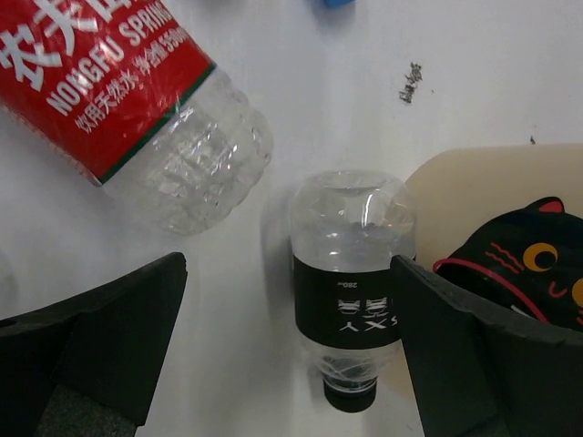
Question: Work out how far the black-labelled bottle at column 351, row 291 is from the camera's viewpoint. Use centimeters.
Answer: 15.9 cm.

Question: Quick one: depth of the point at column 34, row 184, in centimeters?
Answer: 14.0 cm.

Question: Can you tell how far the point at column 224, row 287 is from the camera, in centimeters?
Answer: 18.7 cm.

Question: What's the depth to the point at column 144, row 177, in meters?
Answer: 0.114 m.

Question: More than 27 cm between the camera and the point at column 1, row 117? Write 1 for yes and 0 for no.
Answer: 0

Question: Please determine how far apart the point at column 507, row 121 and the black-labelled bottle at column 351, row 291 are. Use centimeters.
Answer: 24.4 cm.

